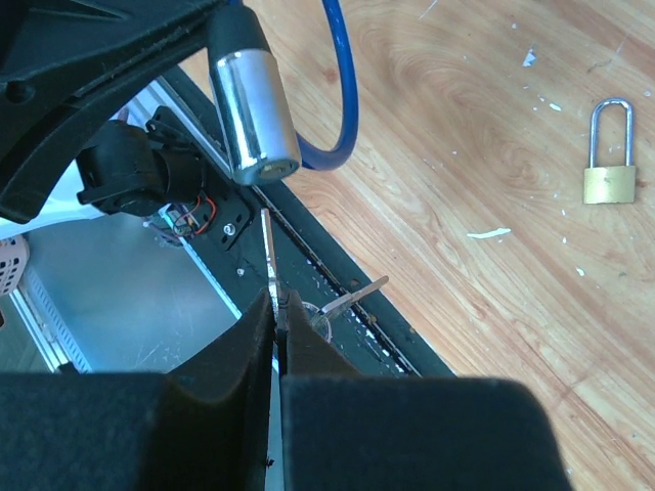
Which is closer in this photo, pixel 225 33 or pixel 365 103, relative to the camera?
pixel 225 33

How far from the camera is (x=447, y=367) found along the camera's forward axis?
1.376ft

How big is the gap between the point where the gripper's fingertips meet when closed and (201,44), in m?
0.10

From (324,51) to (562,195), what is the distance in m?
0.25

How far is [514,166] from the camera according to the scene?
35.9cm

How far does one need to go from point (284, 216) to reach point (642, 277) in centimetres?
32.4

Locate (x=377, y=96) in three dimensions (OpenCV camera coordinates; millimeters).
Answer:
(45, -137, 407)

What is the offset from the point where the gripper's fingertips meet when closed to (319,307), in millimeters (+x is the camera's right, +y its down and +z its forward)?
(7, 46, 316)

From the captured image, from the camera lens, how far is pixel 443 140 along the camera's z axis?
38.3 cm

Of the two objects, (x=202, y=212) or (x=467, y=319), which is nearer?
(x=467, y=319)

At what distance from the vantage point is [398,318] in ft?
1.46

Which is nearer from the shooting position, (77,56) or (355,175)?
(77,56)

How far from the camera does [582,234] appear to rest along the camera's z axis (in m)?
0.34

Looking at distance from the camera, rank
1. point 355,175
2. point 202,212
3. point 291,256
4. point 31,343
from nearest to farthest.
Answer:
point 355,175, point 291,256, point 202,212, point 31,343

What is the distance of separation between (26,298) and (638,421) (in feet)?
3.09

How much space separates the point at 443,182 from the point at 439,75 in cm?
9.0

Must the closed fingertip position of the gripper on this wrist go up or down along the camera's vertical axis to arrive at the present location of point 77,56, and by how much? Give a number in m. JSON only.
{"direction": "up", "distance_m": 0.083}

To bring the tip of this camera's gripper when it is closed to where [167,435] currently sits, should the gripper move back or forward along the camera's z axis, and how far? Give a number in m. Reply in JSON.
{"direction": "back", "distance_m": 0.111}

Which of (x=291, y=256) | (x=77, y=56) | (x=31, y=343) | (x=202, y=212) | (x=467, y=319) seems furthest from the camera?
(x=31, y=343)

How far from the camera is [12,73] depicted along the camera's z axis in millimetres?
136

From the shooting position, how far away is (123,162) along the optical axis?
0.41 metres

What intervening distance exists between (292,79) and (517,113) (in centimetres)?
21.9

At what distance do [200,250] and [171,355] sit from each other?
0.559 ft

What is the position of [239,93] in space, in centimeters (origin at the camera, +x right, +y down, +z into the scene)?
(-2.9, -5.0, 14.1)

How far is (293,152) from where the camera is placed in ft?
0.47

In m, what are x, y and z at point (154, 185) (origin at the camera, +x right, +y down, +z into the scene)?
(-0.168, -0.058, 0.414)

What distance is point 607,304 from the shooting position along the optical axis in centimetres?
34.0
